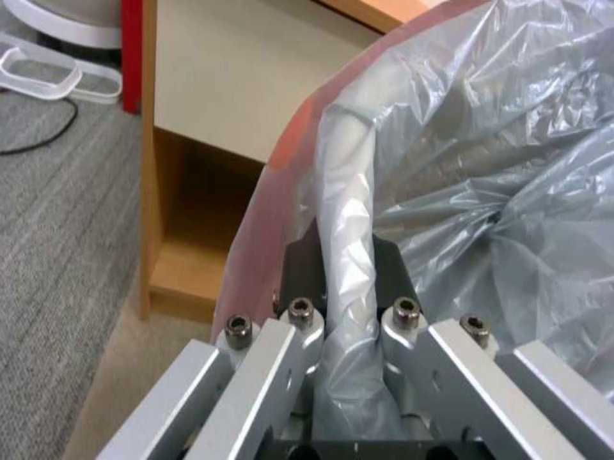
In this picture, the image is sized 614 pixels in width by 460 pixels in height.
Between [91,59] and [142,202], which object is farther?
[91,59]

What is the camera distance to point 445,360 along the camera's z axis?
7.1 centimetres

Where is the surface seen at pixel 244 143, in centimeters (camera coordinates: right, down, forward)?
(-7.5, -7.8, 37.4)

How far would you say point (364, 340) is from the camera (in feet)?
0.293

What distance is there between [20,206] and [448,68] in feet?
2.359

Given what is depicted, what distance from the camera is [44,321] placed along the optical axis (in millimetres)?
460

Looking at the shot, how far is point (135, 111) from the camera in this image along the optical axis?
843 millimetres

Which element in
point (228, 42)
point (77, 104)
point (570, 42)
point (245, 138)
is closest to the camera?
point (570, 42)

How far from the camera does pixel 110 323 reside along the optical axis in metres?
0.492

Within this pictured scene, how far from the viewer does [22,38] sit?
0.844 metres

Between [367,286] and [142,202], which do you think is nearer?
[367,286]

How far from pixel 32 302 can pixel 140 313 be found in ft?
0.500

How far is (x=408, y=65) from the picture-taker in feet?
0.378

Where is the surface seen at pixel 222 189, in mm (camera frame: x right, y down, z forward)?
(-181, -66, 671)

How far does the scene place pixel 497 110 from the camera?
0.446 ft

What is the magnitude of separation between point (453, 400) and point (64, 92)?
0.966 metres

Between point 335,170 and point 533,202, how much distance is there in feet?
0.434

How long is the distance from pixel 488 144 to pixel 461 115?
2.8 cm

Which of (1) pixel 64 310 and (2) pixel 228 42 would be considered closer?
(2) pixel 228 42

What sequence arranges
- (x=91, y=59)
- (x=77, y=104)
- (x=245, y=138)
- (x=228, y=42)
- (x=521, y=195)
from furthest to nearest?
(x=91, y=59) > (x=77, y=104) > (x=245, y=138) > (x=228, y=42) > (x=521, y=195)

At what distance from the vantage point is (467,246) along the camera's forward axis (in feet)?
0.582

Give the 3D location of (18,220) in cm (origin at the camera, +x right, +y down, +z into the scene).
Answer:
(-50.3, -1.3, 54.1)

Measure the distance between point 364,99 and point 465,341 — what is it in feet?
0.218
